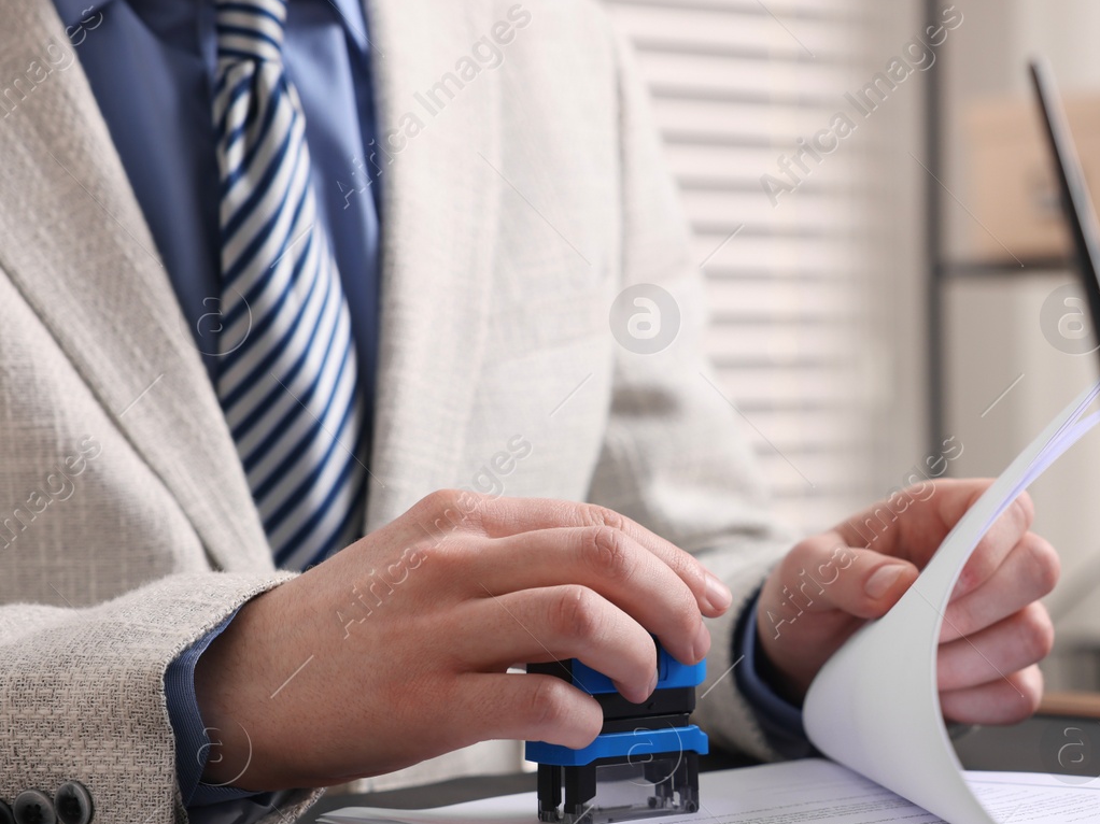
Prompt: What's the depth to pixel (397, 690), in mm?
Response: 722 mm

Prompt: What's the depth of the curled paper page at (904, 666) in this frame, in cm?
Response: 71.4 cm

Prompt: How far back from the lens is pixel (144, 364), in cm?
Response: 95.6 cm

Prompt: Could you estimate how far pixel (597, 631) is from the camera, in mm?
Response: 691 mm

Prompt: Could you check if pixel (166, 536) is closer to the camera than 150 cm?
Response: yes

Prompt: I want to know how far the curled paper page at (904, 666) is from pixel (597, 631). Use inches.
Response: 3.2 in

